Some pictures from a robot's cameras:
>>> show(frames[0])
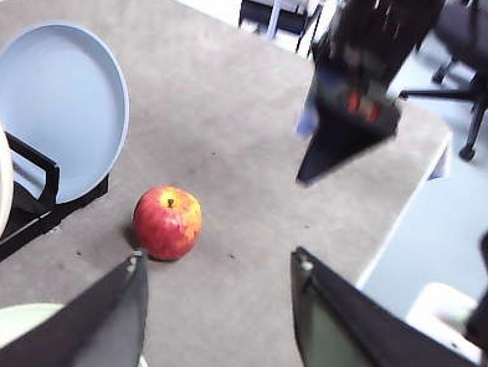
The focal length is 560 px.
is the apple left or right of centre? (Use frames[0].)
Left
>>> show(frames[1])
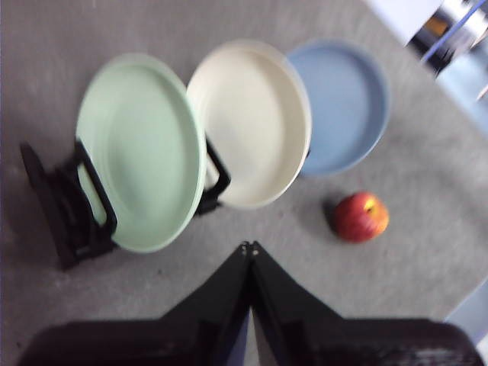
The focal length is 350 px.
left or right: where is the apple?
Right
